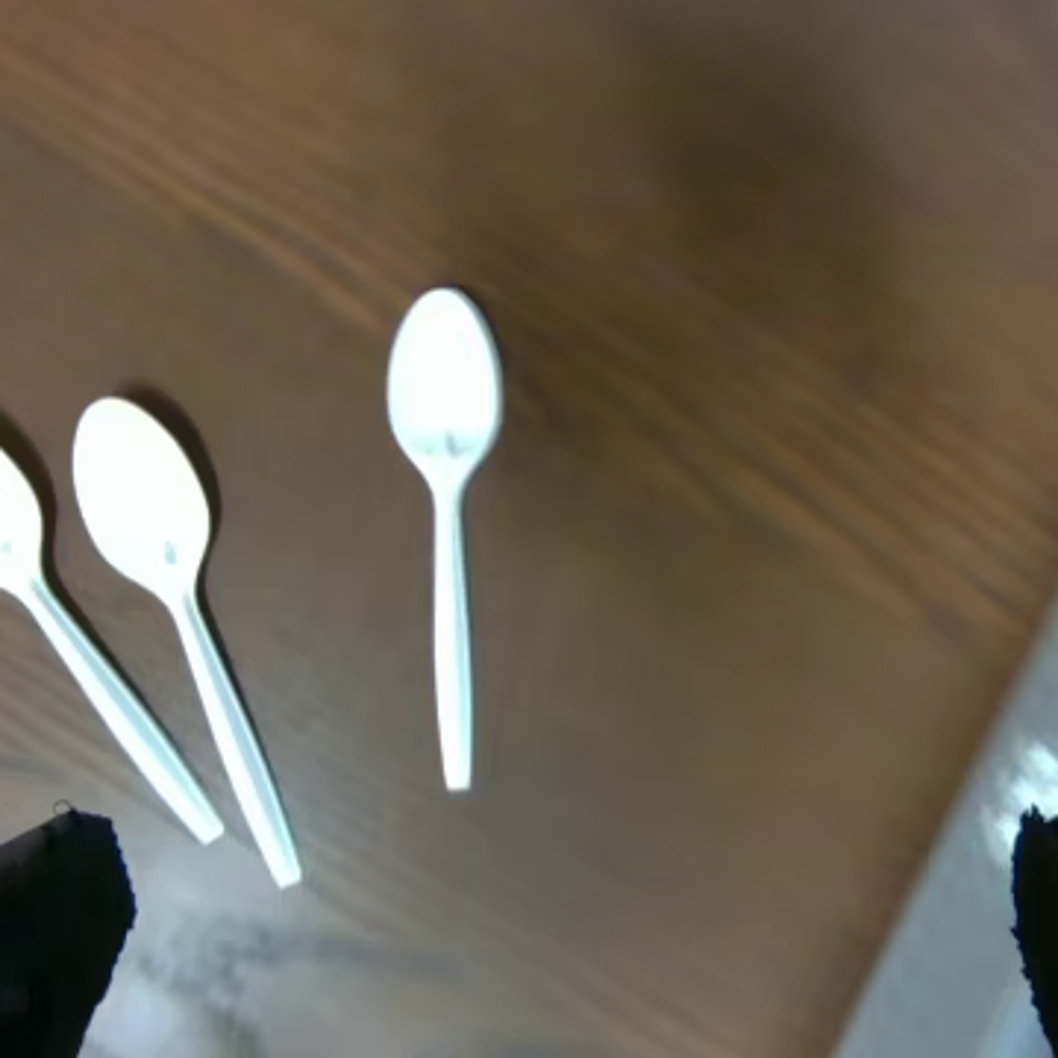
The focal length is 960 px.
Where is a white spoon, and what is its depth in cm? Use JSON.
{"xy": [445, 365], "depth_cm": 32.5}
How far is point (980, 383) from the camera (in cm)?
36.6
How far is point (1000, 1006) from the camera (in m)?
0.34
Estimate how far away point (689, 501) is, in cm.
34.6
